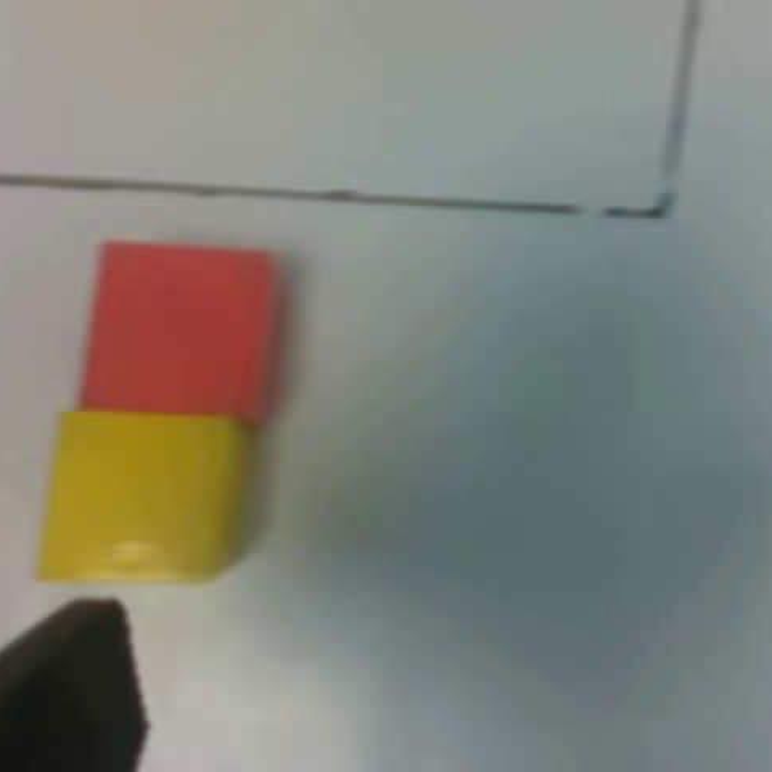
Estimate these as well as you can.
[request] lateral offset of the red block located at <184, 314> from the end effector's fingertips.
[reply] Probably 7.6 cm to the left.
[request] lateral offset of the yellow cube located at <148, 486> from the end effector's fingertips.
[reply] Probably 8.0 cm to the left.
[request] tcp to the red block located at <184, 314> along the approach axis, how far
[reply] 14.0 cm more.
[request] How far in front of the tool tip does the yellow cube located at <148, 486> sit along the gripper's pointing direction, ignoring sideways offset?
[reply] Around 11.0 cm forward.
